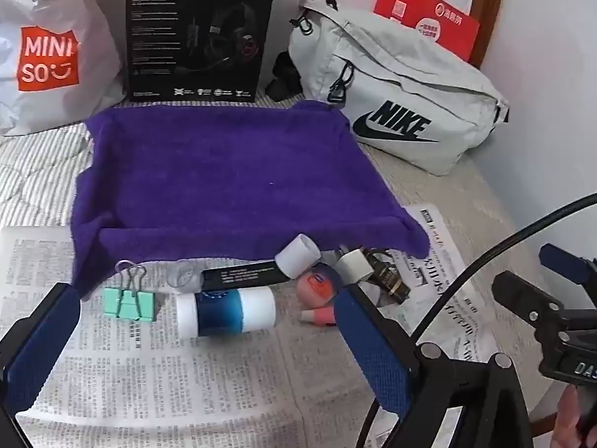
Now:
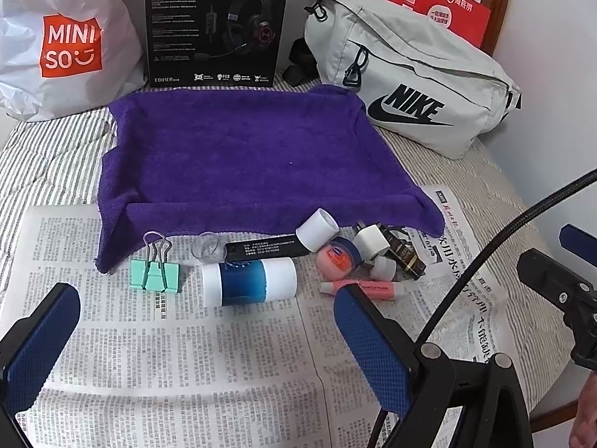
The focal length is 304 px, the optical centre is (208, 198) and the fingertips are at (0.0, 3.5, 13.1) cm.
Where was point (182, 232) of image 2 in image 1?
[158, 258]
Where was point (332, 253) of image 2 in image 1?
[313, 280]
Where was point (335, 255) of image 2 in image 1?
[316, 282]
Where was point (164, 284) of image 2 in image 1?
[138, 313]
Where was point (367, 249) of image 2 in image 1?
[350, 275]
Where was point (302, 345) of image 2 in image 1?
[281, 376]
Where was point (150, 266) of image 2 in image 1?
[124, 295]
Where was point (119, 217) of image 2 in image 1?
[92, 243]
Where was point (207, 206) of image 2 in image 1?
[185, 230]
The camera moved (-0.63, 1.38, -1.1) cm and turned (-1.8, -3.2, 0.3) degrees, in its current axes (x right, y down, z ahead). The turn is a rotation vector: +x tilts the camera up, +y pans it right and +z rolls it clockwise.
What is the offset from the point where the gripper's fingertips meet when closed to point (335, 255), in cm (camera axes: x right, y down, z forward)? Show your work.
Match in image 1: (316, 282)
Lens distortion: too large to triangulate
Estimated depth ≈ 25.7 cm
Right of the camera ≈ 11.6 cm
Down from the camera ≈ 5.1 cm
Offset = (right, down, depth) - fingertips = (11.6, 5.1, 25.7) - (0.0, 3.5, 13.1) = (11.6, 1.6, 12.6) cm
Is that point where the fingertips would close? no
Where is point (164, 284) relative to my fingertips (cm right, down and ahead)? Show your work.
Match in image 1: (138, 313)
Lens distortion: too large to triangulate
Estimated depth ≈ 24.7 cm
Right of the camera ≈ -3.7 cm
Down from the camera ≈ 7.2 cm
Offset = (right, down, depth) - fingertips = (-3.7, 7.2, 24.7) - (0.0, 3.5, 13.1) = (-3.7, 3.7, 11.6) cm
Is that point where the fingertips would close? no
